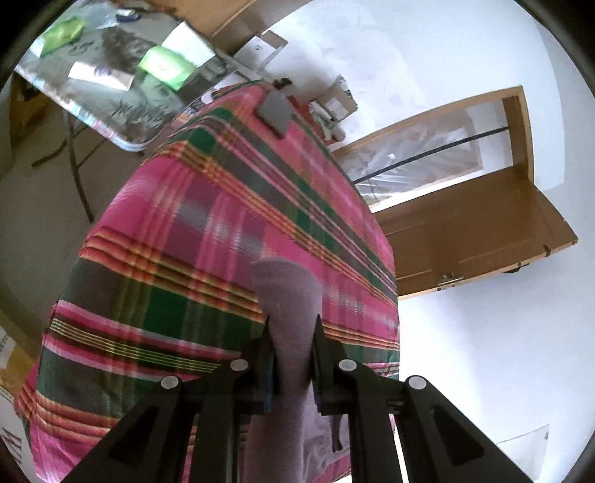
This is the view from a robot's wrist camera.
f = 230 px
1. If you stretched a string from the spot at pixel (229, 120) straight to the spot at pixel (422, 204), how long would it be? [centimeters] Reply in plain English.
The straight-line distance between the spot at pixel (229, 120) and the spot at pixel (422, 204) is 194.0cm.
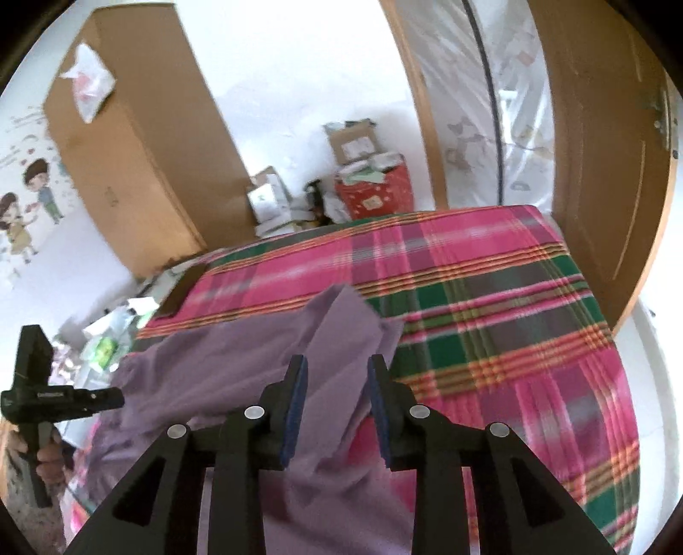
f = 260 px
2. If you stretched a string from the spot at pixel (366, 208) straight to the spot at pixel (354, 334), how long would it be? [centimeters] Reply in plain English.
The straight-line distance between the spot at pixel (366, 208) and the spot at pixel (354, 334) is 93.4cm.
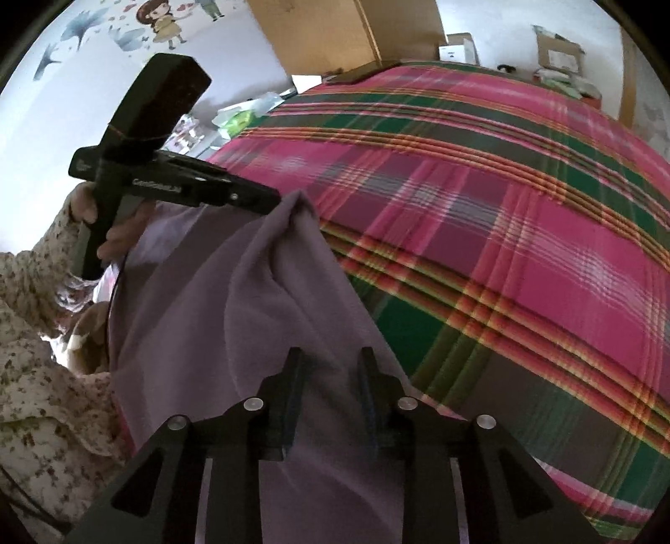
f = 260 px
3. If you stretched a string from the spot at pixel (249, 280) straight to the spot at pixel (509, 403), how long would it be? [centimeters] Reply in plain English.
The straight-line distance between the spot at pixel (249, 280) and the spot at pixel (509, 403) is 16.3cm.
